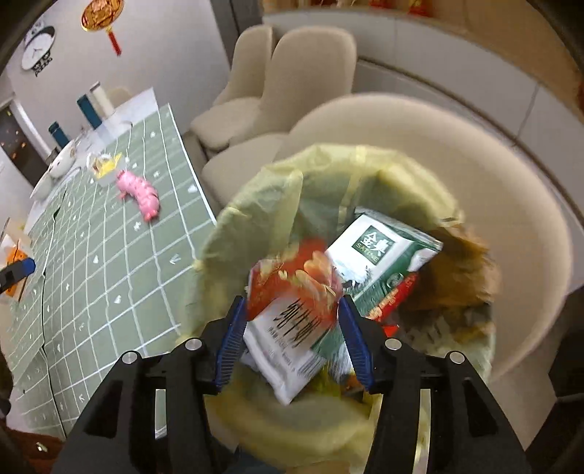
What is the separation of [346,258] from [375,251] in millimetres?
23

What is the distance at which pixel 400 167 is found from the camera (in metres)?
0.154

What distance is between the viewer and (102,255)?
0.252 m

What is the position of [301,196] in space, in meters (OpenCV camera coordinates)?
(0.007, -0.039, 0.178)

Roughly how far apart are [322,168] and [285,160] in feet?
0.100

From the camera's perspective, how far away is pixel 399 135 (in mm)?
153

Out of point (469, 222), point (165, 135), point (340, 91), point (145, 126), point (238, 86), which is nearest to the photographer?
point (469, 222)

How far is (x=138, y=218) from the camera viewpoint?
10.72 inches

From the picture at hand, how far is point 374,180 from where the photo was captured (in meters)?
0.168

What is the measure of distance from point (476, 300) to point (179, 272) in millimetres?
277

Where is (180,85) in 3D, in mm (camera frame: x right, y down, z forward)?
(-986, -1400, 1424)

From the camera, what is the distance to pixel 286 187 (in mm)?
166

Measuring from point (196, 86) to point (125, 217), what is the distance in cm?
194.8

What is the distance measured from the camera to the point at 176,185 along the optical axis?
0.958 feet

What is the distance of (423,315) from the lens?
181 millimetres

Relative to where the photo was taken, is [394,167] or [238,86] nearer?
[394,167]

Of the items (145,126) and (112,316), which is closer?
(112,316)

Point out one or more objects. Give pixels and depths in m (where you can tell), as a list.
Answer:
- yellow trash bag (256, 204): 0.157 m
- red-and-white snack wrapper (292, 310)
